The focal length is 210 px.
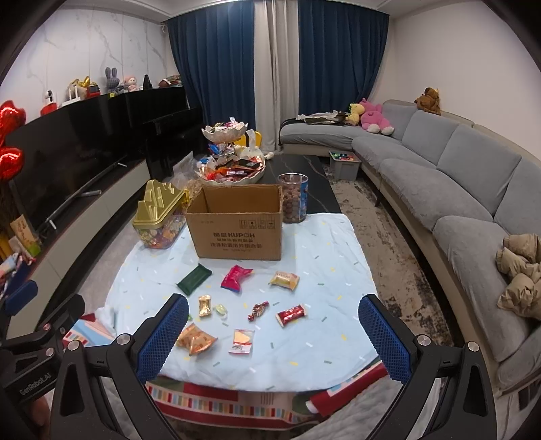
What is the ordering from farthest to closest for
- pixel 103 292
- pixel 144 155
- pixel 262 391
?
pixel 144 155, pixel 103 292, pixel 262 391

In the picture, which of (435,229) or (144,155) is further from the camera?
(144,155)

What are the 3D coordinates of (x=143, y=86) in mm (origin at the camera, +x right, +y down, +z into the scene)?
(-1421, -1599, 1509)

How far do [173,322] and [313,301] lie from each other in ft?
1.287

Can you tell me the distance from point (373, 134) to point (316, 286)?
2.105 m

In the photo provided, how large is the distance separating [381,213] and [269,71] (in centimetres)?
217.1

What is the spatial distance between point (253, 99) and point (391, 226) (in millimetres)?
2239

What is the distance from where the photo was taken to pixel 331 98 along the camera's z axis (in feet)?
7.617

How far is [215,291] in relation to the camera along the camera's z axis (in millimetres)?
470

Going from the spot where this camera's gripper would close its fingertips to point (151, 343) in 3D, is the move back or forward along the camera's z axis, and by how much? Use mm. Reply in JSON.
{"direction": "back", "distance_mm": 63}

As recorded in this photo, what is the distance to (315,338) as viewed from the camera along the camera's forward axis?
368 mm

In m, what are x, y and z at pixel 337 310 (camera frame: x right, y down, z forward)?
(0.139, 0.167, 0.416)

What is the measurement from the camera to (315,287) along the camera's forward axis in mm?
470

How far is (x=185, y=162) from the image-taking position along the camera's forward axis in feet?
2.613

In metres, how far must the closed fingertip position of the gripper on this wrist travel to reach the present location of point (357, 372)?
0.303

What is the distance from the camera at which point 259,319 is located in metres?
0.410

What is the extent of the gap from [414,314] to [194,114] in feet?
9.628

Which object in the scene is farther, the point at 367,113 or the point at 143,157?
the point at 367,113

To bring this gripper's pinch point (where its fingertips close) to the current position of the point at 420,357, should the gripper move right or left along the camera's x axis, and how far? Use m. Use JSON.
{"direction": "right", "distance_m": 0.056}

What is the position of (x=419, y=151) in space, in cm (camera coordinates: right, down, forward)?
(134.5, -75.5, 147.1)

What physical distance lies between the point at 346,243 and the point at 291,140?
5.524 ft

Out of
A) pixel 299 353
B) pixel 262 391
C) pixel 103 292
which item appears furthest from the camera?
pixel 103 292

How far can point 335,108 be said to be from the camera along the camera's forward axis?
239.6 cm

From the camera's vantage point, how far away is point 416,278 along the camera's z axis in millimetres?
926

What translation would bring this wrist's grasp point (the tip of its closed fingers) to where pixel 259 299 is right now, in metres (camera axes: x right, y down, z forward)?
(-0.033, 0.113, 0.322)

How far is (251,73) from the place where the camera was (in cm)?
208.0

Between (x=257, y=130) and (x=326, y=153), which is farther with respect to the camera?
(x=257, y=130)
